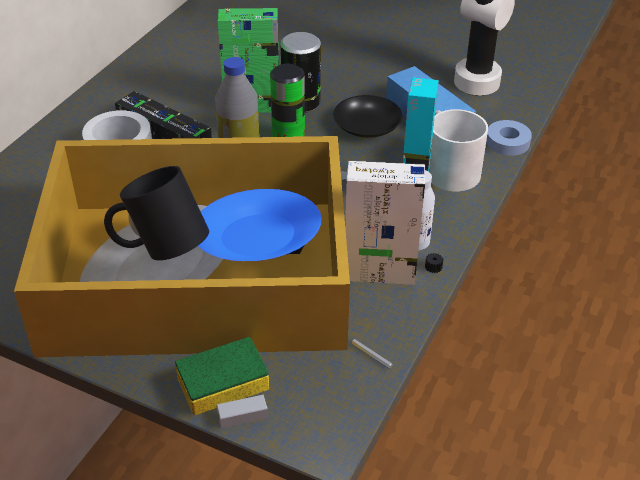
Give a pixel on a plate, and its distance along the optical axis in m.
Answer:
(259, 224), 1.282 m

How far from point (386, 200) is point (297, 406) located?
282 mm

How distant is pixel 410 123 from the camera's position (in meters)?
1.324

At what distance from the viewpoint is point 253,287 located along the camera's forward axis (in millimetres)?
1140

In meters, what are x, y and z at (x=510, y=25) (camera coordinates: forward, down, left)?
(1.835, -0.414, -0.368)

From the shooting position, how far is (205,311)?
3.824 feet

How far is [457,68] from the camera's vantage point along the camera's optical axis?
165.8cm

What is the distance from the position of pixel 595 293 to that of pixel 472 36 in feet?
3.588

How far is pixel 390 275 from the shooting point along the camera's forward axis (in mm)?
1302

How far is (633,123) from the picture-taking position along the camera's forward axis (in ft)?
9.953

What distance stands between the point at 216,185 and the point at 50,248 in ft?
0.875

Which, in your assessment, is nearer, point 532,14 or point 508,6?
point 508,6

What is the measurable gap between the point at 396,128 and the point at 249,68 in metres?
0.262

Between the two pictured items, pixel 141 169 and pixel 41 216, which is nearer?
pixel 41 216

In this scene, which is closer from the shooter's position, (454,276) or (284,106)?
(454,276)

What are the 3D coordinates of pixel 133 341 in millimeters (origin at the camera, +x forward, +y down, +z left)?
(1198, 128, 235)

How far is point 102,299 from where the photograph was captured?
3.757 ft

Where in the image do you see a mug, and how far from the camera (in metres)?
(457, 157), 1.418 metres

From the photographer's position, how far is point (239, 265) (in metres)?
1.334
